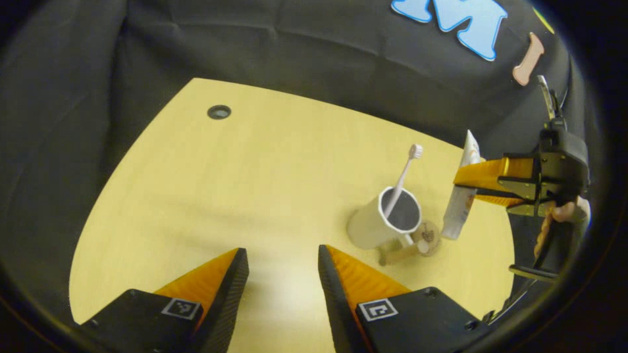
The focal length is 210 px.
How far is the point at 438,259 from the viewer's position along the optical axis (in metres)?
0.370

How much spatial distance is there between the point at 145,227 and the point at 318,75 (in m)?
0.621

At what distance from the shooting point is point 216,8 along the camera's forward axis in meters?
0.373

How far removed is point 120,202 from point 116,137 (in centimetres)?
62.1

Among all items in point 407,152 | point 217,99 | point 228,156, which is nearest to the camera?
point 228,156

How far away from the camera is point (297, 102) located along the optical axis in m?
0.559

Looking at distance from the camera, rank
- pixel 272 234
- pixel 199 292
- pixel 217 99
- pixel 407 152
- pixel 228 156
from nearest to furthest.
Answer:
pixel 199 292, pixel 272 234, pixel 228 156, pixel 217 99, pixel 407 152

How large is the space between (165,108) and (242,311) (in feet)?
1.723

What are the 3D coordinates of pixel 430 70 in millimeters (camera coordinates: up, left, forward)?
(373, -397, 526)

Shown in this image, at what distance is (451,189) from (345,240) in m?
0.420

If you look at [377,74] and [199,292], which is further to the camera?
[377,74]

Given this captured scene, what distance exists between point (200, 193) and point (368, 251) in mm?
307

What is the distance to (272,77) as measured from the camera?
0.580m

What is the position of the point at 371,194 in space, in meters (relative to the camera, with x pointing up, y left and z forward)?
(-0.044, -0.120, 0.424)

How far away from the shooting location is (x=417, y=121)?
0.679 m

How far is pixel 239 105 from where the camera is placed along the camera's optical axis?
0.479 metres

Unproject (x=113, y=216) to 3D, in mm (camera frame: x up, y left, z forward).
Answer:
(-86, 321, 222)

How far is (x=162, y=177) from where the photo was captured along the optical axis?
0.298 metres

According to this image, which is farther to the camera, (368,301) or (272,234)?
(272,234)

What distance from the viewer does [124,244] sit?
20.7cm

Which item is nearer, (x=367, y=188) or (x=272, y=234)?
(x=272, y=234)

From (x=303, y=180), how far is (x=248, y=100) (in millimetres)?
300

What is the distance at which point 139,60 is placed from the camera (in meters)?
0.460
